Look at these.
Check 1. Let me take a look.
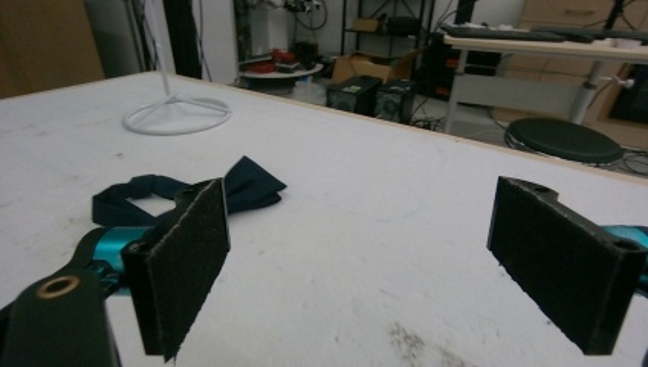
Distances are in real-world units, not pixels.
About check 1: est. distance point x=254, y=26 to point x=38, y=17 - 1.7m.
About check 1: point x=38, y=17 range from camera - 1.5m.
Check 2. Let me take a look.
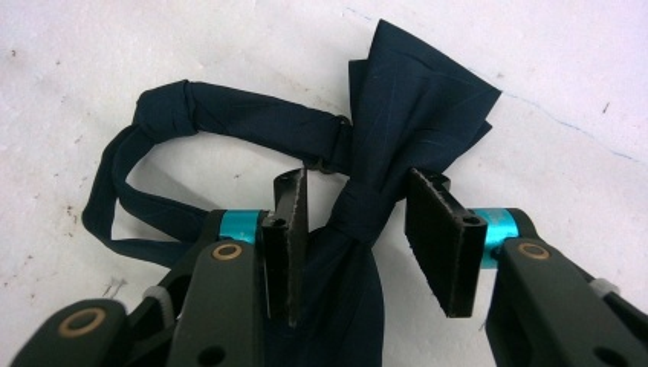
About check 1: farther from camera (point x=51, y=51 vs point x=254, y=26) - Point x=254, y=26.
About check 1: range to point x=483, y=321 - 0.2m.
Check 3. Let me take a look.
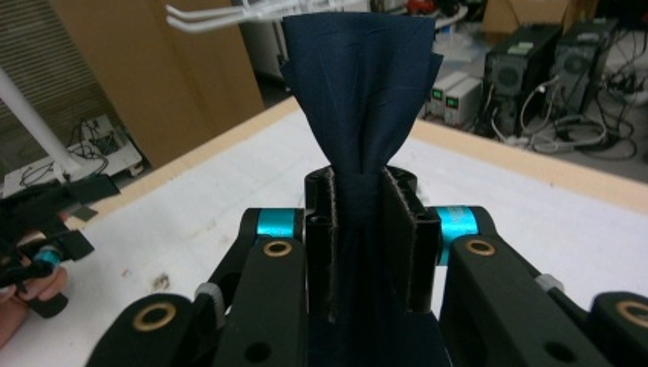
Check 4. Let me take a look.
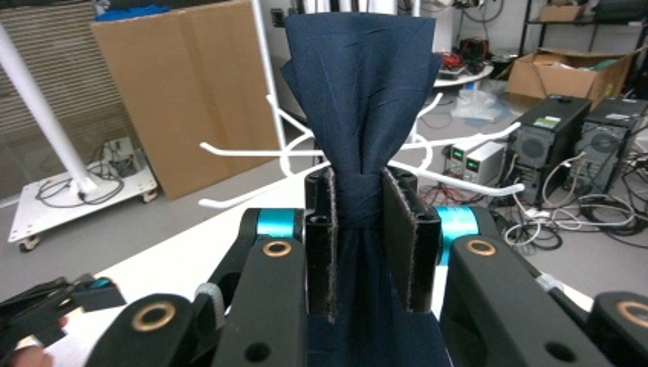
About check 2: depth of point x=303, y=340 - 0.1m.
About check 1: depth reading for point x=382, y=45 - 3.2m.
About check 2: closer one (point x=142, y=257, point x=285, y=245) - Point x=285, y=245.
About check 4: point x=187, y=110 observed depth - 1.7m.
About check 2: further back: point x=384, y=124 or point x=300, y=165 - Point x=300, y=165.
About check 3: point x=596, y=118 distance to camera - 1.4m.
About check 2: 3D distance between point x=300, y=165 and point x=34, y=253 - 0.1m.
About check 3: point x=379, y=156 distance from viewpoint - 0.1m.
